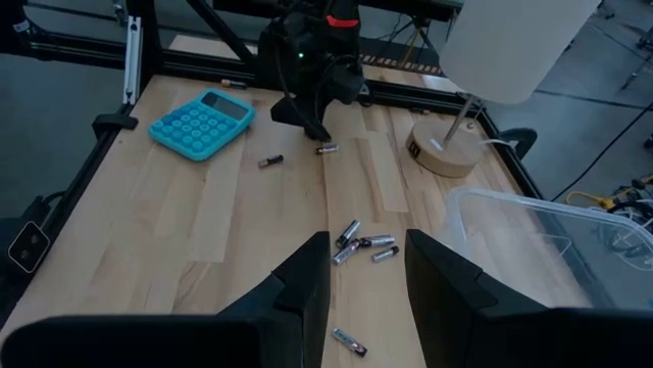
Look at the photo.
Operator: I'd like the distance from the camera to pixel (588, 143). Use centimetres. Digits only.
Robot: 267.5
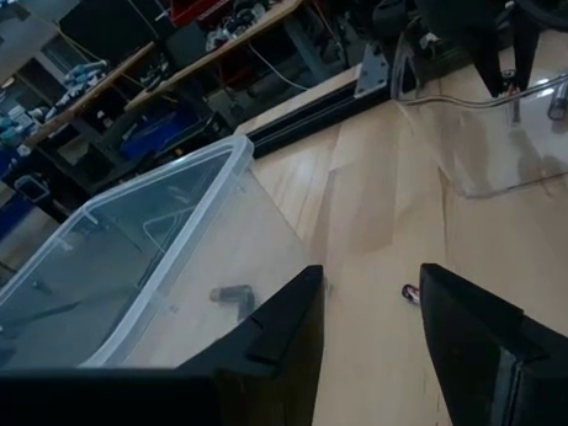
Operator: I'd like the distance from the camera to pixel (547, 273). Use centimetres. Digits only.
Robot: 23.2
